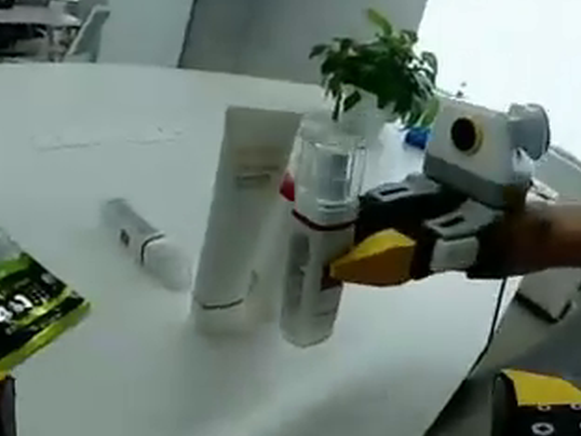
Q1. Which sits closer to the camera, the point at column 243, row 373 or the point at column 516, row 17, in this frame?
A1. point at column 243, row 373

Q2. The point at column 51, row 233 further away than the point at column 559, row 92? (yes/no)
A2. No.

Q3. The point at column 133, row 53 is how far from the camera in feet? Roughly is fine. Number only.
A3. 9

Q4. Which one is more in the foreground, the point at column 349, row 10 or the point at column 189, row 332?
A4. point at column 189, row 332

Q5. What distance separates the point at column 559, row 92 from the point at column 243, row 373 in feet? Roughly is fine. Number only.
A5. 8

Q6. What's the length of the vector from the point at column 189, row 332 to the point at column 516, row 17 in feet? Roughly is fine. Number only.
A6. 9

